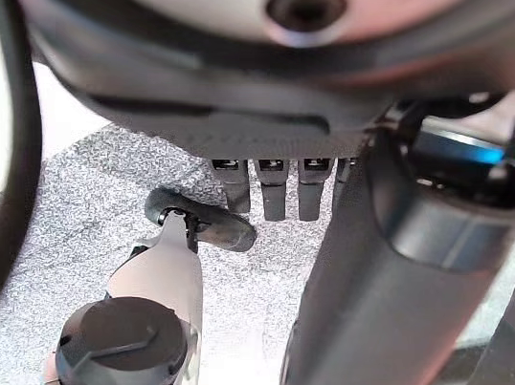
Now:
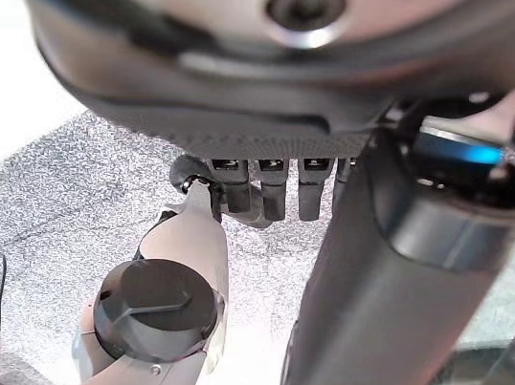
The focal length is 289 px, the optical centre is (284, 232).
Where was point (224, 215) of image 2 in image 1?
[202, 243]
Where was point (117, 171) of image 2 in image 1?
[92, 210]
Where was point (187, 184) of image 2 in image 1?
[162, 217]
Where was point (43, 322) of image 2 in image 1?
[32, 366]
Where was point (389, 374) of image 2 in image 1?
on the gripper
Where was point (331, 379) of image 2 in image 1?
on the gripper
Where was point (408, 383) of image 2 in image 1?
on the gripper
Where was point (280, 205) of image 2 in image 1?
on the gripper
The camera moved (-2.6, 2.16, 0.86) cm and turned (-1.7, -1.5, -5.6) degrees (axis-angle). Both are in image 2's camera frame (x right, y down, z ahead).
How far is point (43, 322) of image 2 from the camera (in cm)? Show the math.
Same point in image 1: (32, 366)
Lens distortion: small
Without the rotation = (32, 366) rotated by (1.7, 1.5, 5.6) degrees = (37, 329)
Parallax in y = 329 − 322 = 7 px, too small to triangulate
Depth ≈ 71.8 cm
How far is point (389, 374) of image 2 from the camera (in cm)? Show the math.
Same point in image 1: it moves with the camera, so can't triangulate
Depth ≈ 6.1 cm
